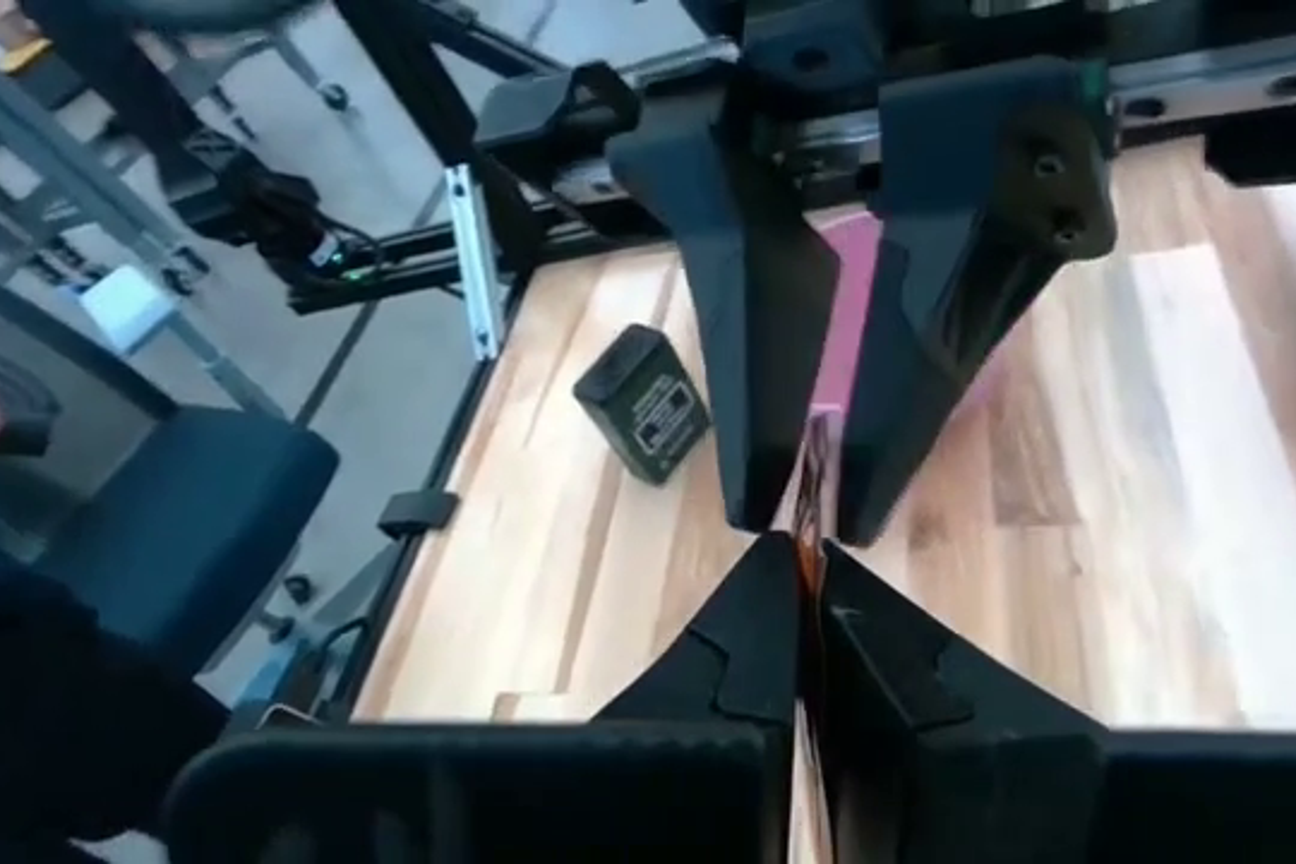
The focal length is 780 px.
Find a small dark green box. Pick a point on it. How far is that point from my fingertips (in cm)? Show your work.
Where the fingertips would meet: at (801, 570), depth: about 10.9 cm
Small dark green box: at (637, 394), depth: about 43.7 cm
Forward = object depth - fingertip depth = 43.7 - 10.9 = 32.8 cm
Right of the fingertips: about -6.0 cm
Down from the fingertips: about -4.2 cm
Distance = sqrt(forward^2 + right^2 + down^2) = sqrt(32.8^2 + (-6.0)^2 + (-4.2)^2) = 33.6 cm
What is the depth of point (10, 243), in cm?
279.5
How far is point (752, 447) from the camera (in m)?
0.145
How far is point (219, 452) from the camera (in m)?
1.222
